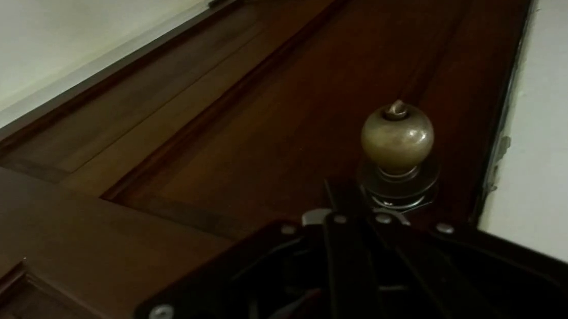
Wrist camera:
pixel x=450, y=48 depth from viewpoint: 21.2 inches
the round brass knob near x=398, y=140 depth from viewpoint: 10.6 inches
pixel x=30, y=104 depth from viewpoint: 32.1 inches
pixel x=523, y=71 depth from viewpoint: 14.1 inches
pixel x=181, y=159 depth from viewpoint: 19.3 inches
